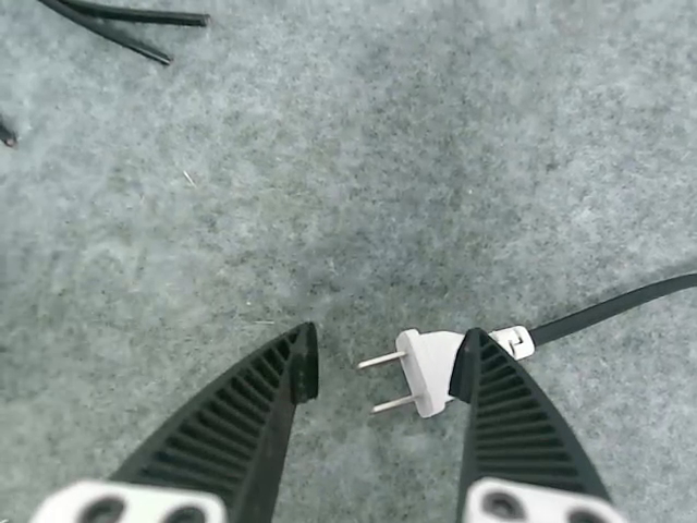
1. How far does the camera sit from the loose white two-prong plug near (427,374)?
About 140mm
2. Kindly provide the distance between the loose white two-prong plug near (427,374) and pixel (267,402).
About 56mm
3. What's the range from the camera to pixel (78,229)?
About 156mm
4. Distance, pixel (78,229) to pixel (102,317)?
About 29mm
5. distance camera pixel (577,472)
About 88mm
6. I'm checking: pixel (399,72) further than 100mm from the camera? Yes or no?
Yes
